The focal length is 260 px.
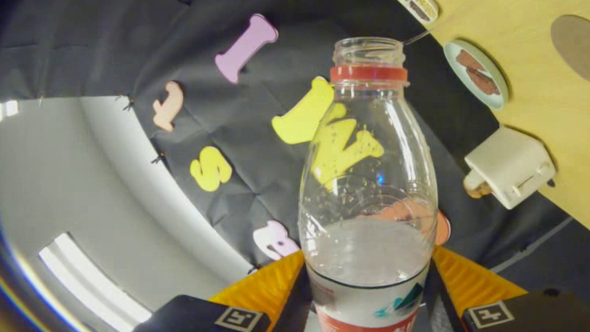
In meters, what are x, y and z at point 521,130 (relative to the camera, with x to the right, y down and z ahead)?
(0.530, -0.090, 0.446)

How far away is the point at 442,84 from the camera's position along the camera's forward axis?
62.3 centimetres

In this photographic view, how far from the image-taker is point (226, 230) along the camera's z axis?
1341 mm

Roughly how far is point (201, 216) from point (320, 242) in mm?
1515

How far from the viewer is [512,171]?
390mm

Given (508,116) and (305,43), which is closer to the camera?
(508,116)

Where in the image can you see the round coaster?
(585, 49)

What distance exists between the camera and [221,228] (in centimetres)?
136.0

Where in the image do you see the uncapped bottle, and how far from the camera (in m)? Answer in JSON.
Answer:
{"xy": [368, 198], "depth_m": 0.091}

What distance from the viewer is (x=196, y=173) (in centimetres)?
127.7

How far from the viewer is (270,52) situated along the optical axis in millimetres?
846

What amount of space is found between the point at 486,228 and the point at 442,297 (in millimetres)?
905

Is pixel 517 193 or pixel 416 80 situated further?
pixel 416 80

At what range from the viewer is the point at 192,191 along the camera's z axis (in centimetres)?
135.7

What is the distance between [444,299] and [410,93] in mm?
728

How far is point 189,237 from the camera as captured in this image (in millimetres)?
1642

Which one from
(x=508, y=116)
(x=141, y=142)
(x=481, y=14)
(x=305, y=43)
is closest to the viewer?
(x=481, y=14)

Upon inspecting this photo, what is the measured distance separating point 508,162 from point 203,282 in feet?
6.552

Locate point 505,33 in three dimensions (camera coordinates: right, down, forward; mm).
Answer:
(304, -231, 249)
